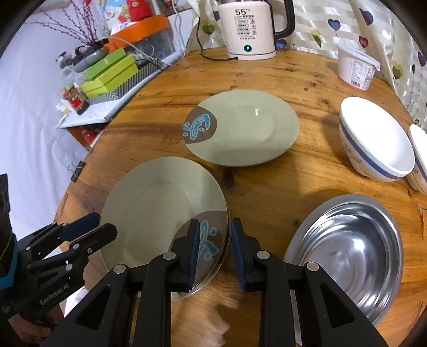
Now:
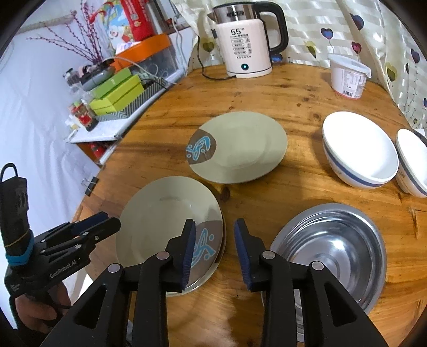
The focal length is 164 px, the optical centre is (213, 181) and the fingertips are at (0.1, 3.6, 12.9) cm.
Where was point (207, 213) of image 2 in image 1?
[207, 202]
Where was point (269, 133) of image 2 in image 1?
[278, 113]
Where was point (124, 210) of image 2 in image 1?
[109, 197]
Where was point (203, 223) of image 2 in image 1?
[202, 213]
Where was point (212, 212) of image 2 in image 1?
[213, 201]
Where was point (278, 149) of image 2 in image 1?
[288, 132]
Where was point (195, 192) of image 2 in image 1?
[192, 176]
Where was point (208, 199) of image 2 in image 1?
[207, 185]
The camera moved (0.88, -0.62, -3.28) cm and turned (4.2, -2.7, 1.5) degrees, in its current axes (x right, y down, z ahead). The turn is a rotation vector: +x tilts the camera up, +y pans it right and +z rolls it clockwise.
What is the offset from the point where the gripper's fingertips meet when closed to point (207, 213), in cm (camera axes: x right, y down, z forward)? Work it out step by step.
In image 1: (207, 202)
Lens distortion: small
With the camera's turn undone = (207, 202) rotated by (-4.2, 2.7, -1.5) degrees = (215, 214)
Shift in x = 215 - 207 = 8 px, too small to triangulate
Depth by eye ~ 17.9 cm
Right of the camera = (x - centre x) * depth / focal length = (207 - 213) * 17.9 / 164 = -0.7 cm
Down from the camera = (y - centre y) * depth / focal length = (213 - 181) * 17.9 / 164 = 3.5 cm
Offset = (right, down, depth) - fingertips = (-0.7, 3.5, 17.9) - (0.1, 3.6, 12.9) = (-0.8, -0.1, 5.0) cm
Would the fingertips close on that exact spot? no
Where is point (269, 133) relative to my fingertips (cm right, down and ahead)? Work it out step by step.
In image 1: (278, 113)
Lens distortion: too large to triangulate
Depth by eye ~ 22.9 cm
Right of the camera ~ 8.5 cm
Down from the camera ~ -7.2 cm
Offset = (right, down, depth) - fingertips = (8.5, -7.2, 22.9) - (0.1, 3.6, 12.9) = (8.4, -10.8, 10.0) cm
Would the fingertips close on that exact spot? no
